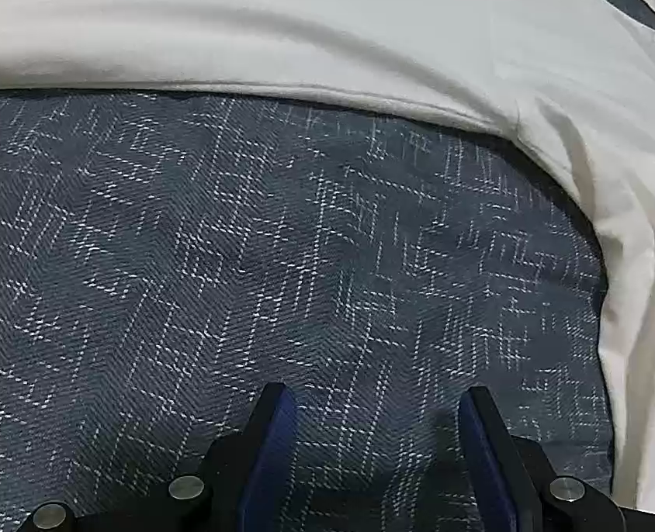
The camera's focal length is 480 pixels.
In this picture, how far from the camera is the spot at (264, 85)?
A. 15.9 cm B. 49.2 cm C. 33.8 cm D. 23.1 cm
Answer:
A.
What depth does the camera see the spot at (205, 0) at?
A. 32.9 cm B. 16.1 cm
Answer:
B.
Distance of the spot at (310, 372) from the lens?
A. 12.8 cm B. 18.6 cm
Answer:
A.
